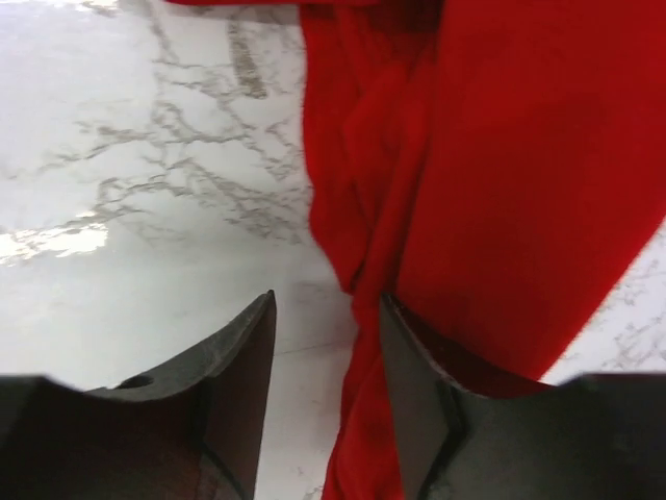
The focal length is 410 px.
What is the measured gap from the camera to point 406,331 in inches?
4.21

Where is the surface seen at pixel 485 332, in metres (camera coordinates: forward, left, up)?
(0.112, -0.043, -0.023)

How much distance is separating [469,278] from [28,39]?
13.9cm

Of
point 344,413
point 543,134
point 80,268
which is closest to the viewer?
point 543,134

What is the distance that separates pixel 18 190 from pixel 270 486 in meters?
0.159

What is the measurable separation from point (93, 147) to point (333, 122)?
0.256 feet

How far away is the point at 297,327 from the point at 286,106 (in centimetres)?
8.8

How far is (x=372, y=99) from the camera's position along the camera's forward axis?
0.435ft

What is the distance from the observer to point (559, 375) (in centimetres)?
25.6

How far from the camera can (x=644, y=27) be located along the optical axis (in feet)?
0.255

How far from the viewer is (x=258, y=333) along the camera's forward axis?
119mm

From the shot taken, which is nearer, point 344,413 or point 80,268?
point 80,268

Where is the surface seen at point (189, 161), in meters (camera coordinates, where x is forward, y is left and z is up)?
(0.137, 0.048, 0.030)

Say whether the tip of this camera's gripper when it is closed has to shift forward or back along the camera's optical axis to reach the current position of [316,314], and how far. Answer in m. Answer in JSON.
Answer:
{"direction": "forward", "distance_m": 0.024}

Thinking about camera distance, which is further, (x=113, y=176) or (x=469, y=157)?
(x=113, y=176)

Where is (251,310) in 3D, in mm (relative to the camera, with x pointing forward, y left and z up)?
(128, 25, -19)

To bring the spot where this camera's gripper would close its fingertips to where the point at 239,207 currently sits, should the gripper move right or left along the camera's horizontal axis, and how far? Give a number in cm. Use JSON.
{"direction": "left", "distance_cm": 3.1}

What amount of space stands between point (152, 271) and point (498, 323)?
114 millimetres

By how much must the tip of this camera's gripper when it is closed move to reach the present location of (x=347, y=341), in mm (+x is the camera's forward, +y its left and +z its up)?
(34, -9, -20)

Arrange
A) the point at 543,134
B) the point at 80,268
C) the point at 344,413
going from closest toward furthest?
1. the point at 543,134
2. the point at 80,268
3. the point at 344,413

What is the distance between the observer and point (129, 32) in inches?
4.77

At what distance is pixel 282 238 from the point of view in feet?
0.518

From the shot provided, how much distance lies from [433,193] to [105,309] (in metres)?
0.116

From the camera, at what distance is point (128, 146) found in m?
0.129

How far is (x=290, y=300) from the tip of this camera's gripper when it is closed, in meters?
0.023

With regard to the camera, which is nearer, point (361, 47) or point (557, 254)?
point (557, 254)

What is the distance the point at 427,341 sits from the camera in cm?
10.0
